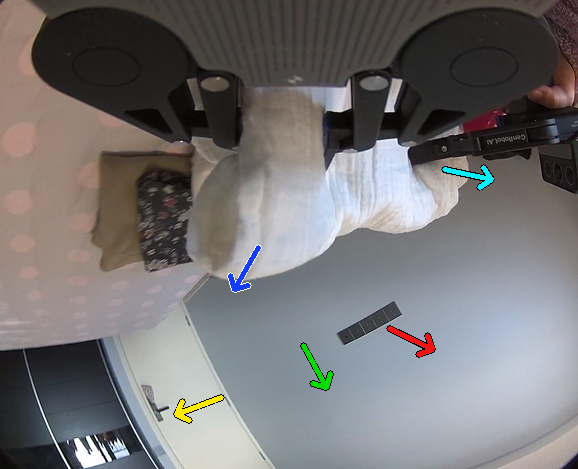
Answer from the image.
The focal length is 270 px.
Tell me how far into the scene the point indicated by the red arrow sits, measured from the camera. around 1.28 m
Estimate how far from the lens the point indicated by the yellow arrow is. around 1.71 m
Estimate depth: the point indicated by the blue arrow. around 2.06 m
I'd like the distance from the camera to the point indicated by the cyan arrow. around 1.14 m
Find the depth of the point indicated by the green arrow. around 1.62 m
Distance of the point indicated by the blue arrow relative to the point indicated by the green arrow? around 1.02 m
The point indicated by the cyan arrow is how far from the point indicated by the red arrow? around 0.99 m
